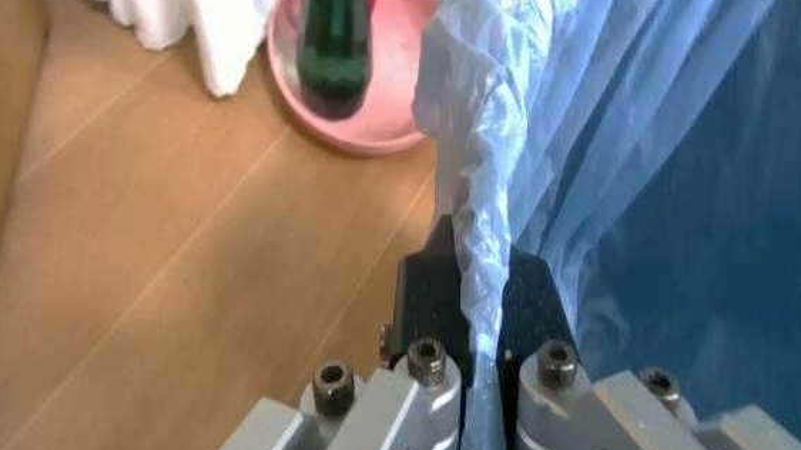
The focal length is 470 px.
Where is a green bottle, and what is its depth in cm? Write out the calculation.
Pixel: (334, 44)
Edges: (305, 8), (368, 8)
Apparent span = 368 - 305 = 63 px
Physical span ≈ 5.7 cm
Distance = focal length × physical span / apparent span = 470 × 5.7 / 63 = 42.5 cm
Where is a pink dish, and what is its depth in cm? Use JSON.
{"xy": [381, 127], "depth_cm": 50.9}
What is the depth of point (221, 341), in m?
0.398
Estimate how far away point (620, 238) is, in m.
0.246
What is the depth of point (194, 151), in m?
0.453
